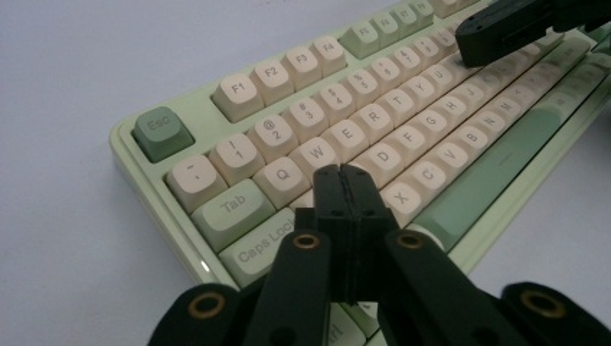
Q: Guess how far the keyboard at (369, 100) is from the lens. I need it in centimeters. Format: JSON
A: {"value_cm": 16.1}
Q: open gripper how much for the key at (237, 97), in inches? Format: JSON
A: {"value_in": 0.7}
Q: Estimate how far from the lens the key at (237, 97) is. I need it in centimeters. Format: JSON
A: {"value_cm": 14.0}
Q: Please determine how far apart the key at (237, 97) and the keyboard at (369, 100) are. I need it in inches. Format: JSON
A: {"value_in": 2.6}
